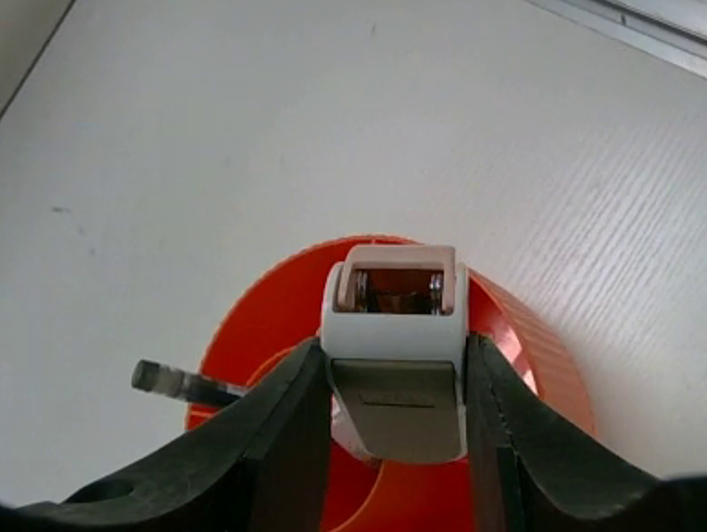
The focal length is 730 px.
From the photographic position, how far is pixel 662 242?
0.305 metres

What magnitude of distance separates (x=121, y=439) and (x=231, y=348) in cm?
18.0

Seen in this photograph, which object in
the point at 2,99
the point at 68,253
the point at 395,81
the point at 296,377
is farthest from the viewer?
the point at 2,99

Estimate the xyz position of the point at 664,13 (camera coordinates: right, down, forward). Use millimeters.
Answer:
(154, -126, 344)

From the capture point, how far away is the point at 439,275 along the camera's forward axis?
0.471ft

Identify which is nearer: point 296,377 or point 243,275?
point 296,377

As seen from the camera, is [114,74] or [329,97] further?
[114,74]

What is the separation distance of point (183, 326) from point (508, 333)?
0.247m

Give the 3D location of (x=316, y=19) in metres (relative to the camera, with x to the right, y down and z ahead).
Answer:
(-0.022, -0.150, 0.441)

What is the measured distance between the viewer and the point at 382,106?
1.311 ft

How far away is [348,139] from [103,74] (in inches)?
8.91

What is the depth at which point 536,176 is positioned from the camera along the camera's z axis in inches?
13.48

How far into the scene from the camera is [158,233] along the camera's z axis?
46.6 centimetres

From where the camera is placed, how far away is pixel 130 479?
3.22 inches

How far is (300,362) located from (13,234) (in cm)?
47.6

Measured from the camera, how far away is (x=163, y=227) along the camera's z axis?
46.4 centimetres

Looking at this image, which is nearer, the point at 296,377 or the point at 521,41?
the point at 296,377

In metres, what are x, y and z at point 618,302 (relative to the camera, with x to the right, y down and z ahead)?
(0.117, 0.016, 0.309)

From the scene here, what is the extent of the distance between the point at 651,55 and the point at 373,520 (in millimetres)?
243

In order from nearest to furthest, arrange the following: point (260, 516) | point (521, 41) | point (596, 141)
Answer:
point (260, 516), point (596, 141), point (521, 41)

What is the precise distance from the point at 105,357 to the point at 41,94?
0.228m

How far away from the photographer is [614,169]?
1.060ft

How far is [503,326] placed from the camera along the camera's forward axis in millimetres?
243
